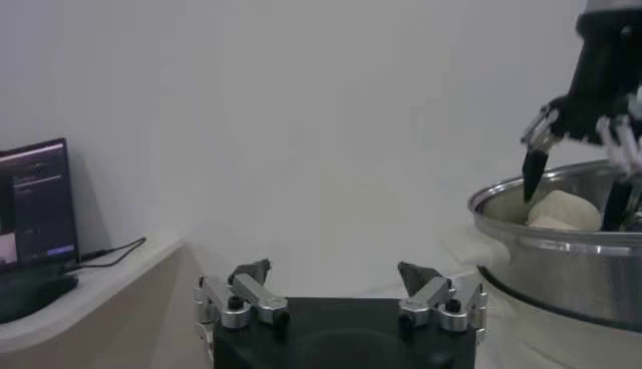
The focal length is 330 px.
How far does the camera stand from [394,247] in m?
0.684

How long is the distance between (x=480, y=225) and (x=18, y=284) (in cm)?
57.2

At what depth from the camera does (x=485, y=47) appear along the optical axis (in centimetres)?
63.8

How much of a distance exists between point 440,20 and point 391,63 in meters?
0.124

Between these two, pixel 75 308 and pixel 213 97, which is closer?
pixel 75 308

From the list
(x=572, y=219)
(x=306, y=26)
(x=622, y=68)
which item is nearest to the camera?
(x=622, y=68)

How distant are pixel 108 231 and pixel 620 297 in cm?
81.1

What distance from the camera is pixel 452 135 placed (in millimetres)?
658

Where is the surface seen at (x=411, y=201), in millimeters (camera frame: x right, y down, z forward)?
(182, 31, 673)

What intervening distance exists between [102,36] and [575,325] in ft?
2.798

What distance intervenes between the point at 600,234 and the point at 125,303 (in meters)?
0.825

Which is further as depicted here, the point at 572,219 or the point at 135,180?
the point at 135,180

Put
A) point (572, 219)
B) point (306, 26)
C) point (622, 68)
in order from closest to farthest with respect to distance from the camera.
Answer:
1. point (622, 68)
2. point (572, 219)
3. point (306, 26)

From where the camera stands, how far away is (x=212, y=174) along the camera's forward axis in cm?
67.5

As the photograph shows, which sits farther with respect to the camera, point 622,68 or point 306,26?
point 306,26

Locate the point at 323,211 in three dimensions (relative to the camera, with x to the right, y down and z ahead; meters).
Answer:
(0.002, 0.052, 0.679)

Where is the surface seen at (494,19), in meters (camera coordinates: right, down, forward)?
(0.331, -0.321, 0.632)

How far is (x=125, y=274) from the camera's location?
1.658 ft

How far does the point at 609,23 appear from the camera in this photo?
271mm

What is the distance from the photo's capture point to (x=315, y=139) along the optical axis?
66.2 cm

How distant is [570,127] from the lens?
0.325 metres

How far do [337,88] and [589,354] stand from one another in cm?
53.9

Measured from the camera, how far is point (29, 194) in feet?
2.114
